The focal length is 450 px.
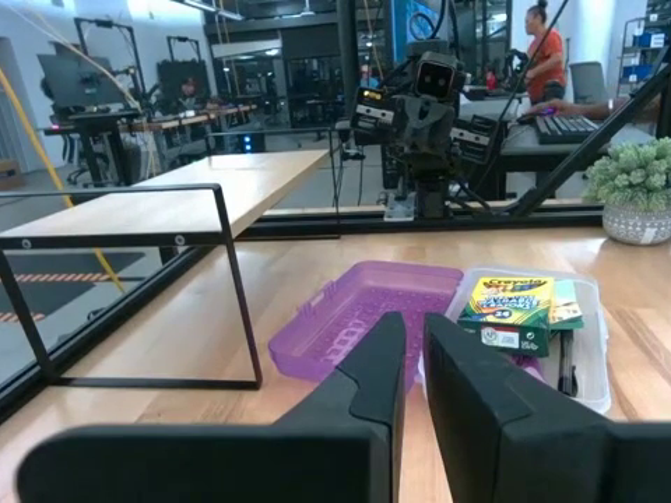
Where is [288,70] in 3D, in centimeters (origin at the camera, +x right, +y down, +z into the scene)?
(-38.5, -151.5, 383.7)

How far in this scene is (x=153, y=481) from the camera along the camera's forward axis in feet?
0.123

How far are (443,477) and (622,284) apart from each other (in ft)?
1.166

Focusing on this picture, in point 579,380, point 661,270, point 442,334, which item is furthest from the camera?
point 661,270

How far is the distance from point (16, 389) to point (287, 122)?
379.8 centimetres

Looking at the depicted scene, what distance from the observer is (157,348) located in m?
0.474

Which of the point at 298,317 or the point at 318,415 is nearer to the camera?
the point at 318,415

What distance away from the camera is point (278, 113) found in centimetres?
396.9

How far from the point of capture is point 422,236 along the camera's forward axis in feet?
2.340

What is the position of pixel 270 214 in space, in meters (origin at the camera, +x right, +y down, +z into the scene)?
(-0.118, -0.068, 0.850)

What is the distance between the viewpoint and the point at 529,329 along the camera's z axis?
0.348 m

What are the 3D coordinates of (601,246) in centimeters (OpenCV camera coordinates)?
(37.1, -0.7, 60.0)

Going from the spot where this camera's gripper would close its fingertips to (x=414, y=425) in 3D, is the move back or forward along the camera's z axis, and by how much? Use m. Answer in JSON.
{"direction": "forward", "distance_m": 0.218}

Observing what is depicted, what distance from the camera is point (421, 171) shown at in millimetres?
729

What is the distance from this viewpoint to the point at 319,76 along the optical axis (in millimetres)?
3791

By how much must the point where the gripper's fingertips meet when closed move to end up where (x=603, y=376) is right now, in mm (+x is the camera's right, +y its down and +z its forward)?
(179, 73, 210)

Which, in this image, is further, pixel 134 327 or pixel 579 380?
pixel 134 327

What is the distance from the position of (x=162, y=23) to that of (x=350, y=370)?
4.500 meters

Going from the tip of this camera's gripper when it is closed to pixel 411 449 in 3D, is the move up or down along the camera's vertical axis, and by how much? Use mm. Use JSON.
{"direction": "down", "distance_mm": 116}

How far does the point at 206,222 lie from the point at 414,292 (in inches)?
10.30

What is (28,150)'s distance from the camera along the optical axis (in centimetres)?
503.5

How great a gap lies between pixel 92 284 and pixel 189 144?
1.630 meters

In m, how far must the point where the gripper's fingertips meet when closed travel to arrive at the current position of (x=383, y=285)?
0.434

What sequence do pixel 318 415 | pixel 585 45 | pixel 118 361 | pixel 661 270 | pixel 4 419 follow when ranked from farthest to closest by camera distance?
1. pixel 585 45
2. pixel 661 270
3. pixel 118 361
4. pixel 4 419
5. pixel 318 415

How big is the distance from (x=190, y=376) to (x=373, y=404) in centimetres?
39.4

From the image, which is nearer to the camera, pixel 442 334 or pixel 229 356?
pixel 442 334

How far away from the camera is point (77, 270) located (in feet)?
9.802
